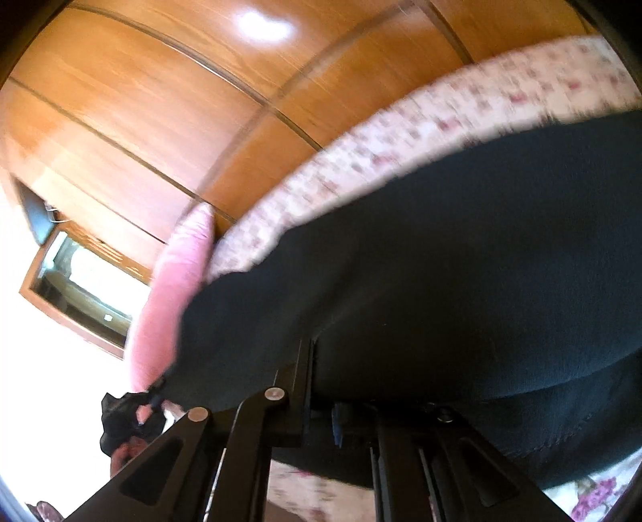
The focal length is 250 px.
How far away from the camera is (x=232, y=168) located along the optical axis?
0.584 m

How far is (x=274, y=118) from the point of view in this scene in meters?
0.452

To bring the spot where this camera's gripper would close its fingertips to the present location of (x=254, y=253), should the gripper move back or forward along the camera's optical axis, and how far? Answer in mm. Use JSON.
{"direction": "forward", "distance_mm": 342}

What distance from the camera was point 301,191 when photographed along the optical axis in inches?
17.26

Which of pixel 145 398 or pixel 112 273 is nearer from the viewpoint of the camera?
pixel 145 398

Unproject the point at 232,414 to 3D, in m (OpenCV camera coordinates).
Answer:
(-0.028, 0.044, 0.068)

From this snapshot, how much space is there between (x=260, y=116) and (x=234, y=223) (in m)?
0.399

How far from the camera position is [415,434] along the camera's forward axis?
2.25 inches

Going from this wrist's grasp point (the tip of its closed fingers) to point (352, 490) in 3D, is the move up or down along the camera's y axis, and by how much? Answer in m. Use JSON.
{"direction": "down", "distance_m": 0.102}

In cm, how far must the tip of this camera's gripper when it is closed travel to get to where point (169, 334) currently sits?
55.2

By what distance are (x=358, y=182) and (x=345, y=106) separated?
0.250 metres

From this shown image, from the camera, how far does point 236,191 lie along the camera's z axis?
0.654m

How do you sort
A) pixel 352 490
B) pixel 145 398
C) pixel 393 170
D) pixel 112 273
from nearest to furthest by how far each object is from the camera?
pixel 352 490
pixel 393 170
pixel 145 398
pixel 112 273

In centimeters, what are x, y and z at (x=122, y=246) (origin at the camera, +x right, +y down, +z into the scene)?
(-105.5, -17.5, 101.9)

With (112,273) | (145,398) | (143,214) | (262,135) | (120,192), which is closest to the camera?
(145,398)

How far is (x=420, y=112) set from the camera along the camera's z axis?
28.1 centimetres

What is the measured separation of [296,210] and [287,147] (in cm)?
21.9

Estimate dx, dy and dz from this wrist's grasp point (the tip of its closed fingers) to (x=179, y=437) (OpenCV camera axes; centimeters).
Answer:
(-4.1, 0.9, -7.7)

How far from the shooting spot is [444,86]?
0.271 m

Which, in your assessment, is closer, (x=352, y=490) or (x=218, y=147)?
(x=352, y=490)

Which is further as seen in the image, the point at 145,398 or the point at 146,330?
the point at 146,330

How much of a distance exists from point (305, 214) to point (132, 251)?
1190 mm

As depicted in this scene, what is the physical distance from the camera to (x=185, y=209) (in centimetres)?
73.8

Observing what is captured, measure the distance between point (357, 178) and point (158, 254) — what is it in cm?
111.0

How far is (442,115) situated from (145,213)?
1.002 m

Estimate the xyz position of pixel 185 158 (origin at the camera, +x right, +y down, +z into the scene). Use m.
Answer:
(-0.367, -0.336, 0.554)

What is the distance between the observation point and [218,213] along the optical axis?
2.440 ft
